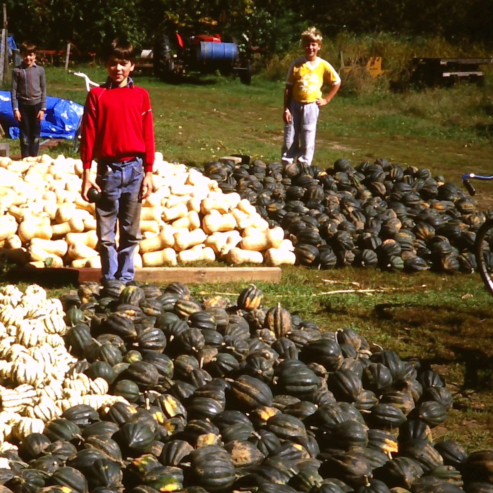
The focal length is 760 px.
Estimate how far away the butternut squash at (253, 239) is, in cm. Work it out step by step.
Endpoints: (239, 244), (268, 244)
True size ≈ 35.3 cm
Apparent size = 268 - 239 = 29 px
Depth = focal length · true size / apparent size = 760 · 35.3 / 29 = 925.1 cm
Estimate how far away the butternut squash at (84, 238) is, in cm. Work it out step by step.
Endpoints: (66, 242), (97, 238)
True size ≈ 36.0 cm
Apparent size = √((97 - 66)² + (242 - 238)²) = 31 px
Depth = focal length · true size / apparent size = 760 · 36.0 / 31 = 882.6 cm
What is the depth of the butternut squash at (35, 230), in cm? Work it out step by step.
Endpoints: (17, 231), (52, 231)
True size ≈ 40.6 cm
Apparent size = 52 - 17 = 35 px
Depth = focal length · true size / apparent size = 760 · 40.6 / 35 = 881.6 cm
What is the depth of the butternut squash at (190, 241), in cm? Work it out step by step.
Endpoints: (174, 247), (206, 236)
True size ≈ 40.9 cm
Apparent size = √((206 - 174)² + (247 - 236)²) = 34 px
Depth = focal length · true size / apparent size = 760 · 40.9 / 34 = 914.2 cm
